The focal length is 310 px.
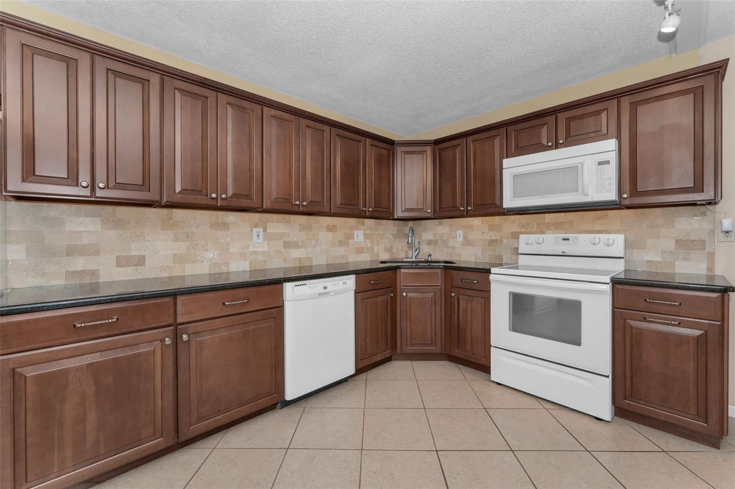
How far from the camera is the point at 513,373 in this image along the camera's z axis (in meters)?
2.44

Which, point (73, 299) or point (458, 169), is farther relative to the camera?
point (458, 169)

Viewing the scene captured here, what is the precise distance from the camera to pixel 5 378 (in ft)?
4.15

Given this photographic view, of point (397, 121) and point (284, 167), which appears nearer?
point (284, 167)

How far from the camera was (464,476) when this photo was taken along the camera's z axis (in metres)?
1.56

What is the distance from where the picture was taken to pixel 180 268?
221 centimetres

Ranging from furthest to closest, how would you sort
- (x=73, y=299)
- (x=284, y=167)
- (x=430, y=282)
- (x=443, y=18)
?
(x=430, y=282), (x=284, y=167), (x=443, y=18), (x=73, y=299)

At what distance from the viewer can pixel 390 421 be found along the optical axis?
6.71 ft

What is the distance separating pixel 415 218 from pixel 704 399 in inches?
95.9

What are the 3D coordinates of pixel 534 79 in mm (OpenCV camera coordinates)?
(1339, -1327, 2527)

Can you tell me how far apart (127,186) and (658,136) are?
3305 mm

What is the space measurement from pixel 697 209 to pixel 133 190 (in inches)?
141

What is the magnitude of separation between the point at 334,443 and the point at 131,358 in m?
1.17

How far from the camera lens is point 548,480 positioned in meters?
1.53

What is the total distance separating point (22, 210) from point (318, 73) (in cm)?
199

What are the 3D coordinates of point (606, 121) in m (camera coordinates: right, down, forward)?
(1.72, -0.89, 2.26)

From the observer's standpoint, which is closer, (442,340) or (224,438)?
(224,438)

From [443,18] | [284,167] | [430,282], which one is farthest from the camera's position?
[430,282]

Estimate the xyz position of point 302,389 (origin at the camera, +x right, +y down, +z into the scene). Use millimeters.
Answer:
(-466, 1033, 2240)

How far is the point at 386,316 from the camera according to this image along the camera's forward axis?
292 cm

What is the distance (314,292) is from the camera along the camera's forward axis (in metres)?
2.30

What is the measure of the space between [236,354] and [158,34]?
206cm

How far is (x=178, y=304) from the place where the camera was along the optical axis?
171 cm
